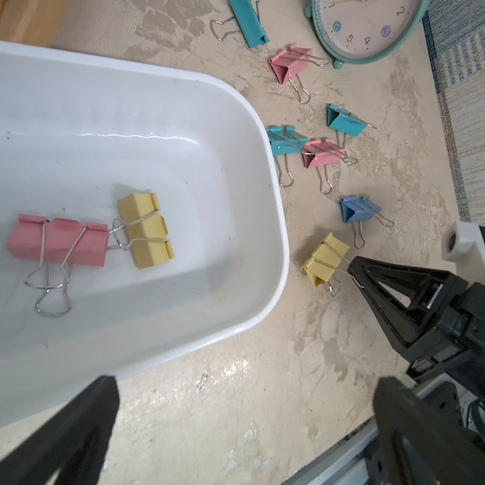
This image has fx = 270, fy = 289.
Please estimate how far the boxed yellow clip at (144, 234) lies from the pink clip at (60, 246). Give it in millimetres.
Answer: about 50 millimetres
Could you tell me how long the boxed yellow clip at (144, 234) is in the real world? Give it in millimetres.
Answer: about 51 millimetres
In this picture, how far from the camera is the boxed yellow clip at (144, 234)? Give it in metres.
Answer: about 0.192 metres
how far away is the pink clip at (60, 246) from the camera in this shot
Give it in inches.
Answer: about 6.7 inches
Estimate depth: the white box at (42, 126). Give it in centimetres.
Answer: about 17.9 centimetres
